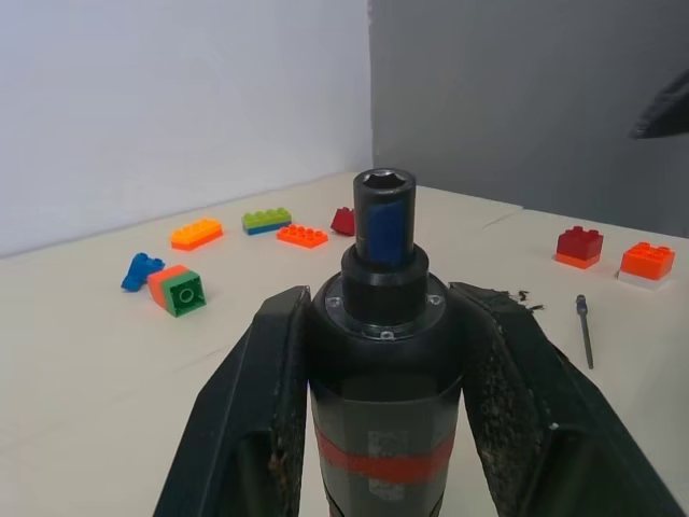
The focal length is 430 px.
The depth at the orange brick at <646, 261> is 14.7 inches.
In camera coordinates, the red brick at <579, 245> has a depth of 16.4 inches.
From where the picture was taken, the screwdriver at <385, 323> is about 3.2 inches away.
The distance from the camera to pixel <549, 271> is 16.4 inches.
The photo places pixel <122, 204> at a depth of 23.3 inches.
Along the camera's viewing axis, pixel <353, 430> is 3.3 inches out.
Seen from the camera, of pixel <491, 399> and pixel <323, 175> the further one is pixel <323, 175>.
